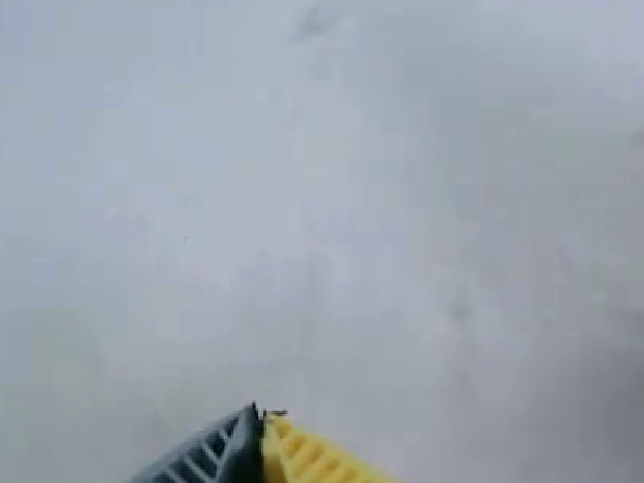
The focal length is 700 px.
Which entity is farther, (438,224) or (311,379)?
(438,224)

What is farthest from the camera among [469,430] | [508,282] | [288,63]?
[288,63]

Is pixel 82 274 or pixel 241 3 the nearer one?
pixel 82 274

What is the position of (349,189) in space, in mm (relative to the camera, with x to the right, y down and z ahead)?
(9, -16, 227)

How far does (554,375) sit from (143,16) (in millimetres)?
211

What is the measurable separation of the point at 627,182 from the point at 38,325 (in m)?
0.183

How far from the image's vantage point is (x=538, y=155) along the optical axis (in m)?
0.226

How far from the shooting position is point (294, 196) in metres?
0.228

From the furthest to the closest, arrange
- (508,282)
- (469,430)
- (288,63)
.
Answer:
(288,63)
(508,282)
(469,430)

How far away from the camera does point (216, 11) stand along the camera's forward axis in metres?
0.286

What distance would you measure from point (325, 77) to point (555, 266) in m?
0.108

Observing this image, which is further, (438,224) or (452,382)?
(438,224)

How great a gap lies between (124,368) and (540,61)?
0.171m

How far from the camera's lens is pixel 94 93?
0.880 ft

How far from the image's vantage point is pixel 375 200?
22.3cm

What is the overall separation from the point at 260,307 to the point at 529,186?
0.295ft

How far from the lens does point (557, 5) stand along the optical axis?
10.35 inches

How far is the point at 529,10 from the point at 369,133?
79mm

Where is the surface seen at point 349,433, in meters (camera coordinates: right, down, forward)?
(0.007, 0.050, 0.181)

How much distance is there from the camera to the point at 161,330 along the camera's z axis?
8.10 inches

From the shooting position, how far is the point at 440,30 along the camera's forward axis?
0.264 m

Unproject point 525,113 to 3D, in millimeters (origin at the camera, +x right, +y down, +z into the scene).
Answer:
(67, -42, 236)

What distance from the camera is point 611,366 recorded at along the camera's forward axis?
0.602 ft
